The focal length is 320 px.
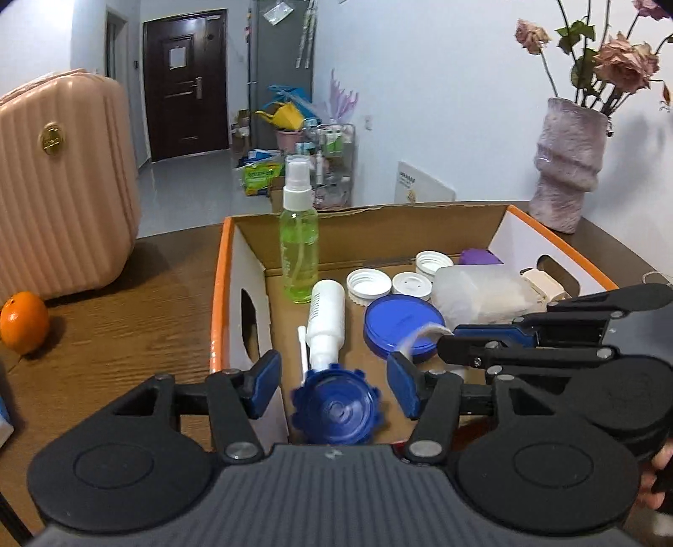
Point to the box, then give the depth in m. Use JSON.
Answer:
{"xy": [545, 234], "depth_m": 0.291}

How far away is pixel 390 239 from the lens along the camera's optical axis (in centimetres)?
33.0

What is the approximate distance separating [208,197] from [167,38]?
276.4cm

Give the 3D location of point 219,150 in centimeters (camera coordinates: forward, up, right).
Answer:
(403.2, 186.8, -166.2)

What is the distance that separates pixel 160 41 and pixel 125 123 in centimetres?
445.6

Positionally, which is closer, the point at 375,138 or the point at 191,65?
the point at 375,138

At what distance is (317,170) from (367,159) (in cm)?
34.7

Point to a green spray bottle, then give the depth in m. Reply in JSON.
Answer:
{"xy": [300, 257], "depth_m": 0.260}

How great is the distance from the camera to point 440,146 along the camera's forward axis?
110.5cm

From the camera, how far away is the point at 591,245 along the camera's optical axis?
0.442 meters

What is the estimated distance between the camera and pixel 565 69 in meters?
0.484

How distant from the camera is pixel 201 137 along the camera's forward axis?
151.39 inches

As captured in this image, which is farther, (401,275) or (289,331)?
(401,275)

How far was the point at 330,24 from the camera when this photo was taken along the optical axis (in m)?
1.794

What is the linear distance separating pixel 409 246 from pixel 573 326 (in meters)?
0.223

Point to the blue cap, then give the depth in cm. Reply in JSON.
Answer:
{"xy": [335, 410], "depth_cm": 15.1}

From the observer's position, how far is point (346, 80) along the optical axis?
5.824ft

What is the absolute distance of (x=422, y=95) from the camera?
3.672 ft

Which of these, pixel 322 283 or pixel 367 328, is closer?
pixel 367 328

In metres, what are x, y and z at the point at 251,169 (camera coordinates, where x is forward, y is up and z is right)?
(2.442, 0.925, -0.697)
